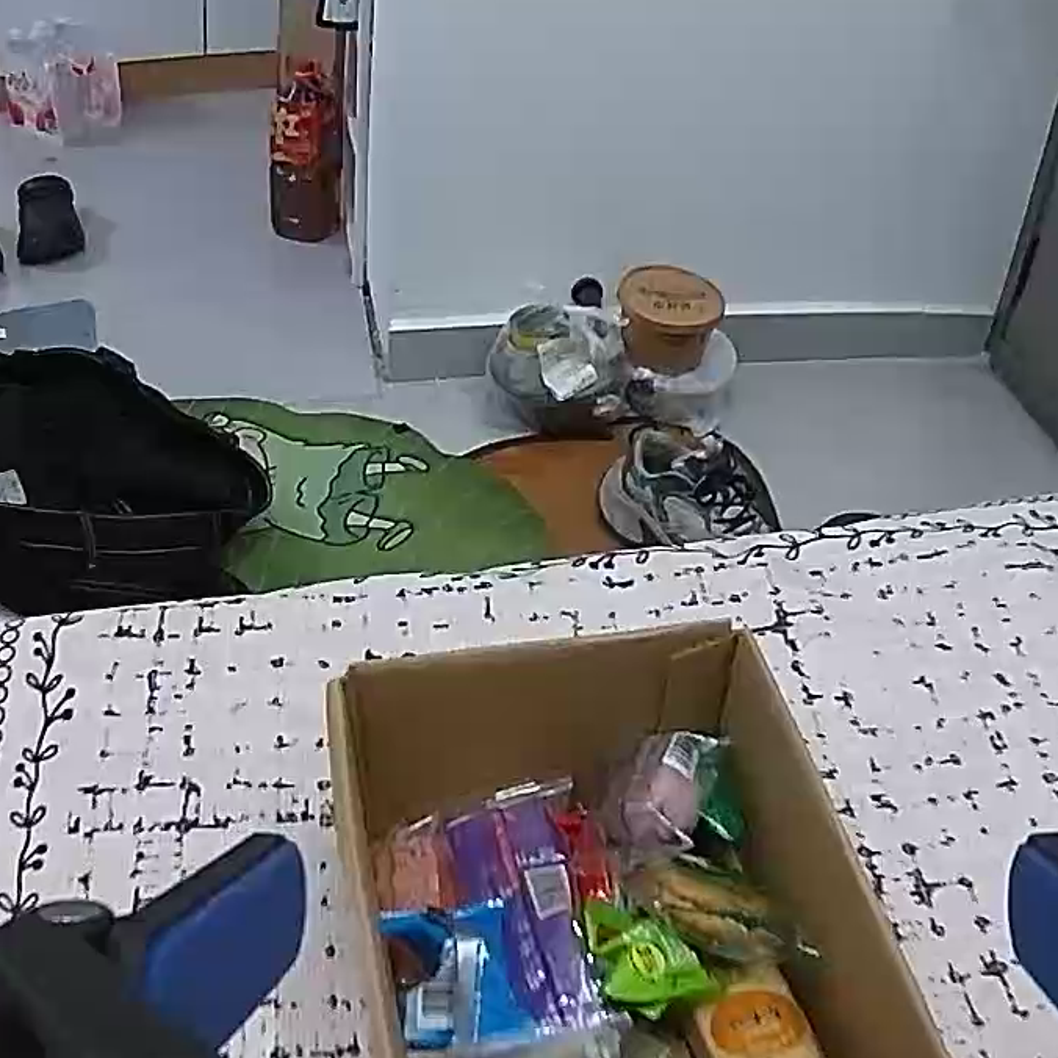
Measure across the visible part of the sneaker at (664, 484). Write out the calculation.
True size ≈ 18.3 cm
Edge pixels: (600, 484), (764, 484)
Apparent size = 764 − 600 = 164 px
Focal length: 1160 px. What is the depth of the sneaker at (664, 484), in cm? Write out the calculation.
Depth = focal length × true size ÷ apparent size = 1160 × 18.3 ÷ 164 = 129.4 cm
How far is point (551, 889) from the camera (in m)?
0.41
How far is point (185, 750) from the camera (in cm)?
47.3
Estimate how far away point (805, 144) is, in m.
1.48
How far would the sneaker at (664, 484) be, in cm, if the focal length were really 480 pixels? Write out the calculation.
Depth = focal length × true size ÷ apparent size = 480 × 18.3 ÷ 164 = 53.6 cm
